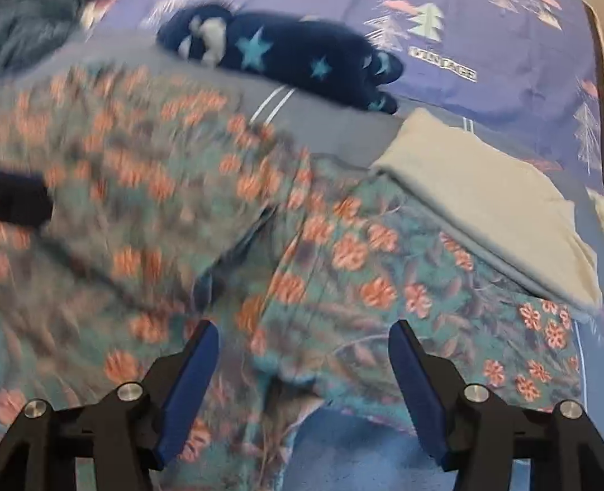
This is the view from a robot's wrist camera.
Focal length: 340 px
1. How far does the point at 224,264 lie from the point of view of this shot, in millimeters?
Approximately 174 millimeters
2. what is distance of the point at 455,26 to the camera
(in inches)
Approximately 26.8 inches
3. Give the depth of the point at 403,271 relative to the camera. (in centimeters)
Approximately 18.9 centimeters
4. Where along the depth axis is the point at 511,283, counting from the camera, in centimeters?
Approximately 21.8 centimeters
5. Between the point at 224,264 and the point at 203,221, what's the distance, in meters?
Approximately 0.034 meters
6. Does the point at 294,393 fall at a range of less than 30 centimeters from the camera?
Yes
